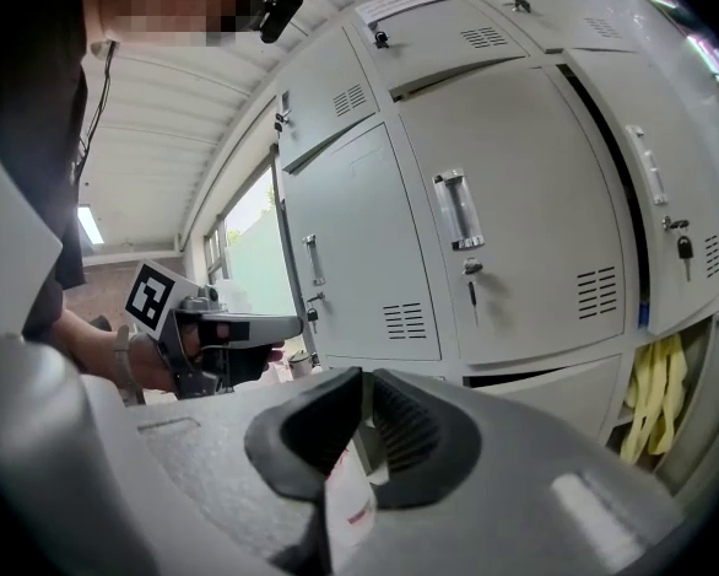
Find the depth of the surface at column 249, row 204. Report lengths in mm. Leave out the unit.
1956

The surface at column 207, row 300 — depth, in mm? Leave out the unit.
176

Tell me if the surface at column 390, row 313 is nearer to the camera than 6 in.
No

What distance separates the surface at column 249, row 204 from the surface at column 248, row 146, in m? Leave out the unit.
0.712

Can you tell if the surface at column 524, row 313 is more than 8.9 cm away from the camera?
Yes

